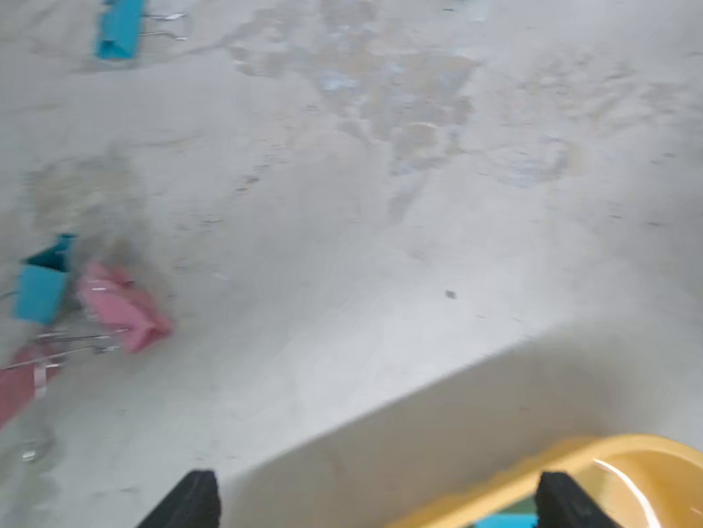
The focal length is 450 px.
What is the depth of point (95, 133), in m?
0.29
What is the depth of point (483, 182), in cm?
27.7
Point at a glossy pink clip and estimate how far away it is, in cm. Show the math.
Pixel: (119, 305)
Edges: (85, 270), (155, 341)
Apparent size = √((155 − 85)² + (341 − 270)²) = 100 px
Physical size ≈ 5.4 cm
Distance from the camera = focal length × physical size ÷ apparent size = 450 × 5.4 ÷ 100 = 24.3 cm
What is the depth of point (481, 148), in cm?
28.2
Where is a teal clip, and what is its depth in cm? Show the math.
Pixel: (43, 277)
Edges: (34, 321), (50, 247)
Apparent size = √((50 − 34)² + (321 − 247)²) = 76 px
Physical size ≈ 4.0 cm
Distance from the camera = focal length × physical size ÷ apparent size = 450 × 4.0 ÷ 76 = 23.7 cm
